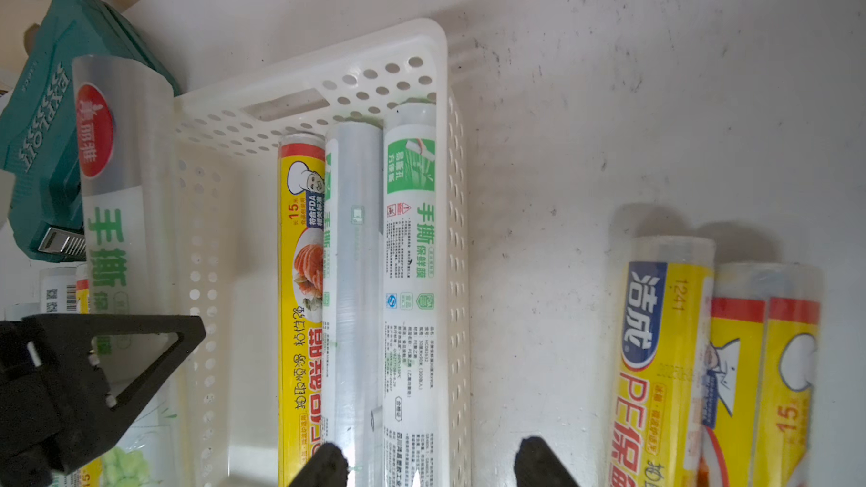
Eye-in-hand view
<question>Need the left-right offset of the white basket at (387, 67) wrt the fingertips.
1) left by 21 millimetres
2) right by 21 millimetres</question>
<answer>1</answer>
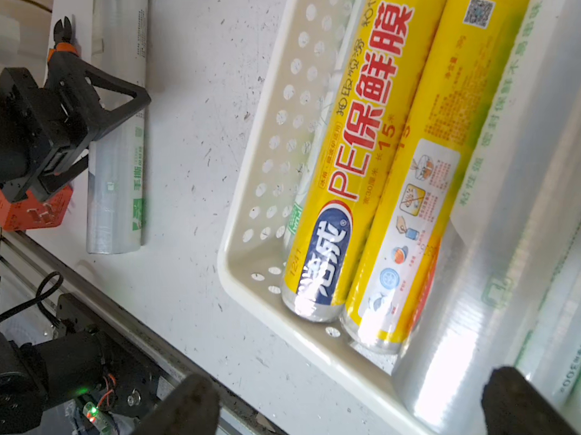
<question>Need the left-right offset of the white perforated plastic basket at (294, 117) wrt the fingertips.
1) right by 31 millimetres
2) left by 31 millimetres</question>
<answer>2</answer>
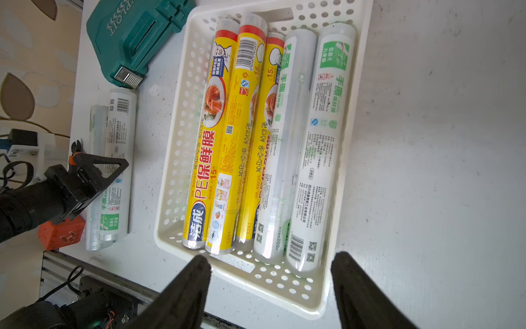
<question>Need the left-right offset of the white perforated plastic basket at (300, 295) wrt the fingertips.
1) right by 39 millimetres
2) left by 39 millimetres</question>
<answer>1</answer>
